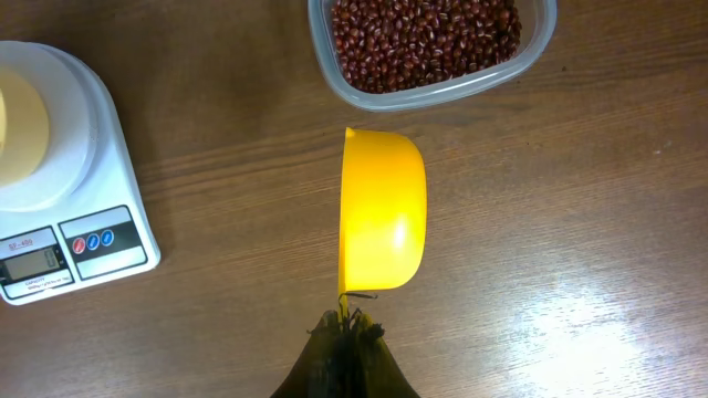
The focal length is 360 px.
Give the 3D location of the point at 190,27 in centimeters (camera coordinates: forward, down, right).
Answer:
(32.7, -15.8, -14.7)

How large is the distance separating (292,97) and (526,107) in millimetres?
205

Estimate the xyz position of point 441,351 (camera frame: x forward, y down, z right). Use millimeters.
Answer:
(321, 137, 82)

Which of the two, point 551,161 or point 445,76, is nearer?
point 445,76

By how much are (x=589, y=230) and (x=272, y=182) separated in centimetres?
28.1

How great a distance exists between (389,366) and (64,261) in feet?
1.221

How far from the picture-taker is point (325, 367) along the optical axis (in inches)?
2.53

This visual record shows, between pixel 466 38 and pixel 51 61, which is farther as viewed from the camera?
pixel 51 61

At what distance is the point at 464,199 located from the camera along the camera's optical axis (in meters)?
0.315

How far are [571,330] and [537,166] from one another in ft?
0.484

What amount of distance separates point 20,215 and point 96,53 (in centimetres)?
16.2

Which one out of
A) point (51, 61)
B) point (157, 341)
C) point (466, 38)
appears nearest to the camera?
point (466, 38)

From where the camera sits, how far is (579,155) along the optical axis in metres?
0.307

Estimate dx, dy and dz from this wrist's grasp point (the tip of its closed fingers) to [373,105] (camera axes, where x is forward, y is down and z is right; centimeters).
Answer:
(15.2, -9.9, 1.6)

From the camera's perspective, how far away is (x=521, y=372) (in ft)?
1.041

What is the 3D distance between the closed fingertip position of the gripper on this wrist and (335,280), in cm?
23.4

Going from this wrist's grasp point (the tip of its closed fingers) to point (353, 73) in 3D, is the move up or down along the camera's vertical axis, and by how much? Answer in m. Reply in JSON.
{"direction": "up", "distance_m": 0.131}

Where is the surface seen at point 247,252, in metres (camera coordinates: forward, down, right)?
(0.329, 0.050, -0.095)

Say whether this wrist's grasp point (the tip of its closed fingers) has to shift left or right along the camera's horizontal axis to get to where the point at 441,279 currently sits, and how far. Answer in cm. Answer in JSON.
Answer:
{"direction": "right", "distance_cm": 8.1}

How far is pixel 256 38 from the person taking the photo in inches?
12.74

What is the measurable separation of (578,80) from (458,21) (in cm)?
12.4

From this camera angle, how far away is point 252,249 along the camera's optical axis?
0.329 metres

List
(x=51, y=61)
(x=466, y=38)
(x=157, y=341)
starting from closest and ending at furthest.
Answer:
(x=466, y=38), (x=51, y=61), (x=157, y=341)

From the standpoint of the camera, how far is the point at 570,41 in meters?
0.305

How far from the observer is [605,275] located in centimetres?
31.0

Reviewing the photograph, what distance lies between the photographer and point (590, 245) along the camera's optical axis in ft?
1.016
